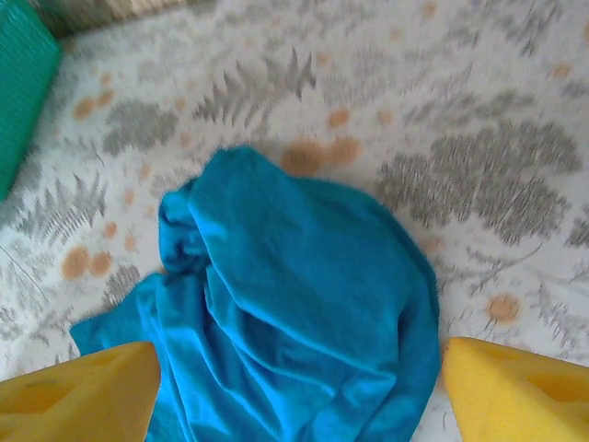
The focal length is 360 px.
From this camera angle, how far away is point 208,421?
0.268 meters

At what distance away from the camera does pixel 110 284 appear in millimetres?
386

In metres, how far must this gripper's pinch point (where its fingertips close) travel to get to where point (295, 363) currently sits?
0.146

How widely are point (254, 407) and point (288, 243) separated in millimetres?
119

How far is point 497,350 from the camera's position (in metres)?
0.082

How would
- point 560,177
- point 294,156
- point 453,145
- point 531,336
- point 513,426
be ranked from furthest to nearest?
point 294,156 → point 453,145 → point 560,177 → point 531,336 → point 513,426

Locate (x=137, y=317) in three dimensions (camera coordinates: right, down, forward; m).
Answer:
(-0.149, 0.090, 0.334)

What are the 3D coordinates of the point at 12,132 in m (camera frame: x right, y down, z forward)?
(-0.404, -0.126, 0.504)

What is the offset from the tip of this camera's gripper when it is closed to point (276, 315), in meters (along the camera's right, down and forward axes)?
(-0.014, 0.023, 0.129)

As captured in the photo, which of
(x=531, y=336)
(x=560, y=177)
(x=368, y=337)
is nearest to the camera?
(x=368, y=337)

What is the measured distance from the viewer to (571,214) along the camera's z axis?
25.7cm

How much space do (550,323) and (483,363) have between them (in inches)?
8.47

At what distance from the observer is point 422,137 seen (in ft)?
1.043

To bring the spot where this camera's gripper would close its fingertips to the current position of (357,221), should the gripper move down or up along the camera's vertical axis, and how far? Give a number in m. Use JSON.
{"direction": "up", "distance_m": 0.035}

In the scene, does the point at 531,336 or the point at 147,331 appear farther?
the point at 147,331

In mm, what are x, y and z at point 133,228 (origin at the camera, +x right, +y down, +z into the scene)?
(-183, 9, 401)

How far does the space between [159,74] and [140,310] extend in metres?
0.319

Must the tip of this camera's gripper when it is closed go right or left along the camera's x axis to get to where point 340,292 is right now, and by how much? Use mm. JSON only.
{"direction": "right", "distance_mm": 26}

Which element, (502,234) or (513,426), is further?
(502,234)

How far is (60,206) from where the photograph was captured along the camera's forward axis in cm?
46.0

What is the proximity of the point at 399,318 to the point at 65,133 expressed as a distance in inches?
20.55

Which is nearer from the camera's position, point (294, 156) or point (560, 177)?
point (560, 177)

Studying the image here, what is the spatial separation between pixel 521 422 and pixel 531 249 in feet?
0.774

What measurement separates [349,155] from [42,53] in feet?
1.722

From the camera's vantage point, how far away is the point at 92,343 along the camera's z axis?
0.342 m

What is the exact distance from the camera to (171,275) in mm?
283

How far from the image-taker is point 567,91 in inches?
11.32
